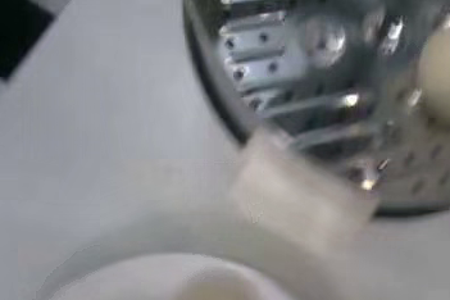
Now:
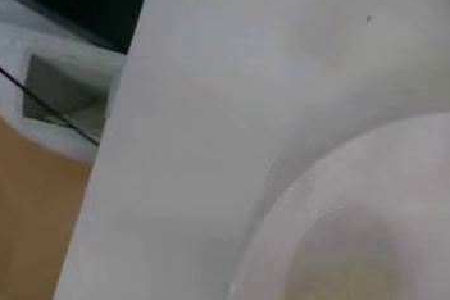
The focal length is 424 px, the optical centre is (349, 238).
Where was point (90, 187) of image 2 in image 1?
out of view
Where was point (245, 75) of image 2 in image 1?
[61, 187]
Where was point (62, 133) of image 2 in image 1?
out of view
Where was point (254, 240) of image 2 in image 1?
out of view
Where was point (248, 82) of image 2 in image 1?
[62, 193]
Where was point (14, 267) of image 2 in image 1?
out of view
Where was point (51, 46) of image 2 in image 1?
out of view
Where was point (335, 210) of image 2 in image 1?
out of view
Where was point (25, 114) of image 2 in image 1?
out of view
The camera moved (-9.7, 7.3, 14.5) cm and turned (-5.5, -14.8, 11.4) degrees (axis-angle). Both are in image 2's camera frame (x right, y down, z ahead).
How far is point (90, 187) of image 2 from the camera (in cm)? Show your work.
In image 1: out of view, so can't triangulate
Depth by eye ≈ 30.4 cm
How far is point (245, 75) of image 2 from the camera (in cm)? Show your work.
In image 1: (61, 187)
Lens distortion: small
Corrected for the turn = (61, 187) rotated by (5.5, 14.8, -11.4) degrees = (190, 196)
Parallax in y = 196 - 75 = 121 px
Pixels from centre = 196 - 238 = -42 px
Depth = (focal length × move down - pixels from centre × move ahead) / parallax = (424 × 7.3 - (-42) × 14.5) / 121 = (3095.2 - (-609)) / 121 = 3704.2 / 121 = 30.6 cm
